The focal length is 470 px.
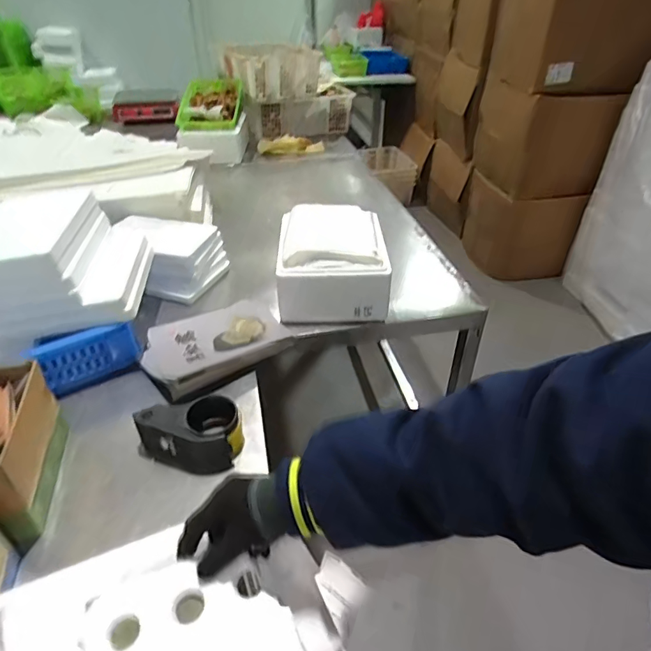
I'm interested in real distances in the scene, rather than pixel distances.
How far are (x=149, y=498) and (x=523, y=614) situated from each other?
3.185 ft

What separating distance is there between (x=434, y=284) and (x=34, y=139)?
1.240 meters

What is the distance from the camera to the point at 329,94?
1.720 meters

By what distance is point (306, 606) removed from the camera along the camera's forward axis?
1.427 ft

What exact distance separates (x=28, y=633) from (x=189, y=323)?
57.7cm

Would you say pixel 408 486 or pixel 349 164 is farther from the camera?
pixel 349 164

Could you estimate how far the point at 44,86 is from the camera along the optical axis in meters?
1.944

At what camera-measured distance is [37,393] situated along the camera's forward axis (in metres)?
0.682

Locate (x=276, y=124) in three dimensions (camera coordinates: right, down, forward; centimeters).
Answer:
(-18.1, -73.3, 170.8)

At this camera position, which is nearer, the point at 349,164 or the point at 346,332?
the point at 346,332

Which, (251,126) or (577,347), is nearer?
(251,126)

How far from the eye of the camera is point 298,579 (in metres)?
0.453

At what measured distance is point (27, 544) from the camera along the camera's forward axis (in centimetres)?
59.8

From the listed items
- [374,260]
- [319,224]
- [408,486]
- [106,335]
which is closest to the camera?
[408,486]

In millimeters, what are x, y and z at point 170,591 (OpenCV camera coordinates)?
(-142, 244, 427)

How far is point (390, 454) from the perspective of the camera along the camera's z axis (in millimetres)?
373

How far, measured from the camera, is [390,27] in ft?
7.546

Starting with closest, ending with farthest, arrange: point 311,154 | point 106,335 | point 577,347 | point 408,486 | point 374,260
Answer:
point 408,486
point 106,335
point 374,260
point 311,154
point 577,347

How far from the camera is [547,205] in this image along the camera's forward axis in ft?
6.818

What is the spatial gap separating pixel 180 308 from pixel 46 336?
0.262 metres

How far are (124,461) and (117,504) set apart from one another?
0.059 metres

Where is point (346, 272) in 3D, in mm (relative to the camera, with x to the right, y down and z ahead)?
(41, -102, 897)

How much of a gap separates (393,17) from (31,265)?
7.045ft
